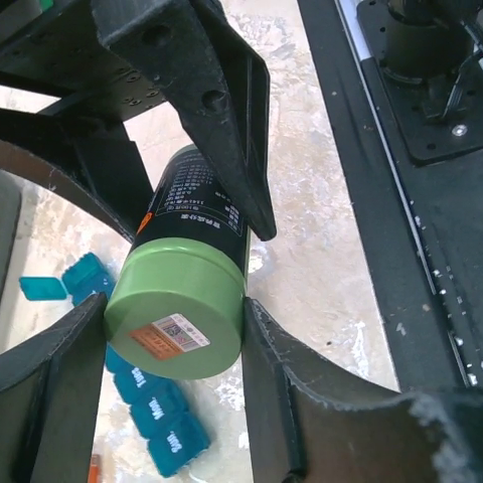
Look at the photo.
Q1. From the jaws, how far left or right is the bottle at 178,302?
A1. 0.1 inches right

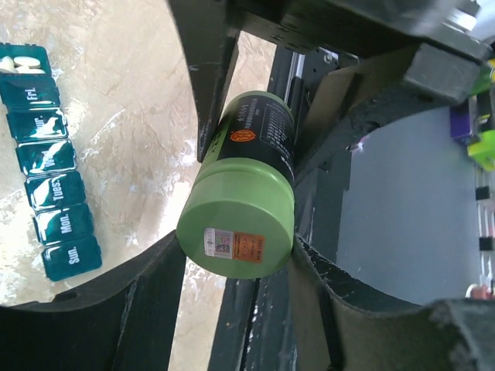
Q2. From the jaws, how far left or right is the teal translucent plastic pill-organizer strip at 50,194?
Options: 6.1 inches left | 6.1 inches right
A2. 6.1 inches left

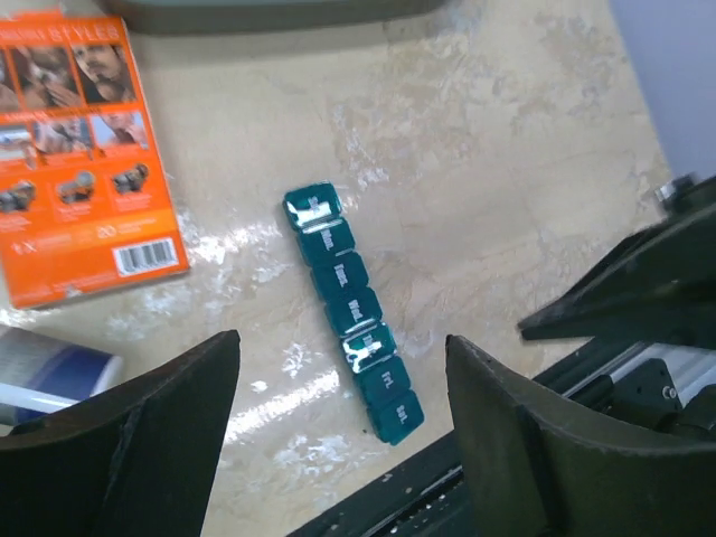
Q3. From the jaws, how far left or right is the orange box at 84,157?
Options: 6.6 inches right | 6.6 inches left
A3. 6.6 inches left

